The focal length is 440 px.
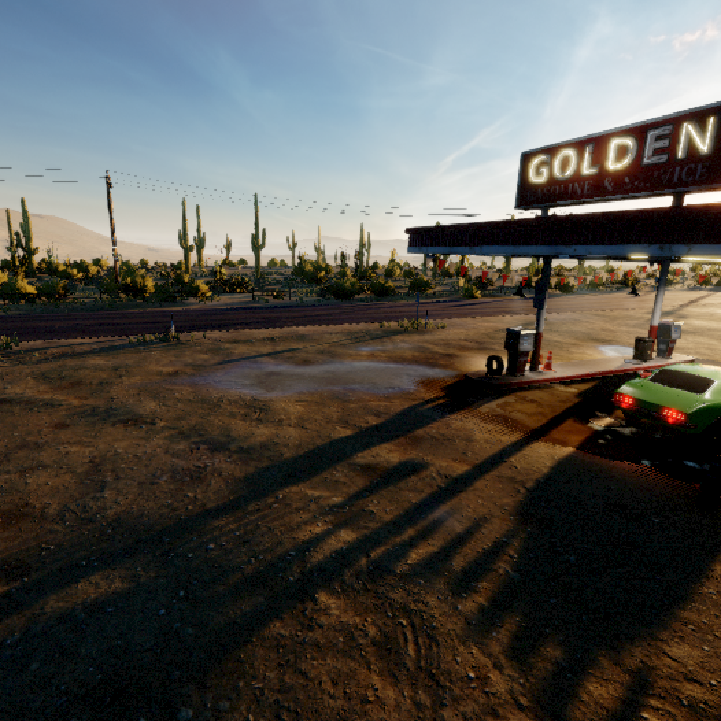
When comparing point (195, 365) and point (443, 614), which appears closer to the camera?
point (443, 614)

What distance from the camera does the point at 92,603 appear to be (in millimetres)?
5000

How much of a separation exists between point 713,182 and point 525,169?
197 inches

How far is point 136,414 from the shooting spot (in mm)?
10683

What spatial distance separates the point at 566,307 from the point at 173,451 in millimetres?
30992

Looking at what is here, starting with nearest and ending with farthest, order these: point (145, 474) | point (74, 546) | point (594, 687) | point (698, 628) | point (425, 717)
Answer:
point (425, 717), point (594, 687), point (698, 628), point (74, 546), point (145, 474)

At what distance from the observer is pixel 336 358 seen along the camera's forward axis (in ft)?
54.4

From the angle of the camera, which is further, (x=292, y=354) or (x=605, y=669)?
(x=292, y=354)

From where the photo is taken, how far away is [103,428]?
32.5 feet

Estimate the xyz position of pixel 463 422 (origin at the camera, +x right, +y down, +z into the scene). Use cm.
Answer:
(252, 152, 1063)

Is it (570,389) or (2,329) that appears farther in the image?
(2,329)

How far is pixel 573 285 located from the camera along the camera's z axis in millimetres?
44225

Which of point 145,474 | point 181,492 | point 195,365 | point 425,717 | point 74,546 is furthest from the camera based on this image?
point 195,365

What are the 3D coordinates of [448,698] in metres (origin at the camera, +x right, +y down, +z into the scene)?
(0.82, 3.12, 4.02)

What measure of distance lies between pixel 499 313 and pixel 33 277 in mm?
50208

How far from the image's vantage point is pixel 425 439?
31.5ft

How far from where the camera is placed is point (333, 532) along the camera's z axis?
632 centimetres

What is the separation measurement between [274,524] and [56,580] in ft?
8.90

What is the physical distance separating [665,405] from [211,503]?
9.53 m

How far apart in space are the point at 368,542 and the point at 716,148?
31.6 ft

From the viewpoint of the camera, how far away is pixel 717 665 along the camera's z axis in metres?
4.37

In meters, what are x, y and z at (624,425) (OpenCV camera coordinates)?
(6.51, 1.61, 10.78)

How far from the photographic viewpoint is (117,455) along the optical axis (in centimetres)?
857
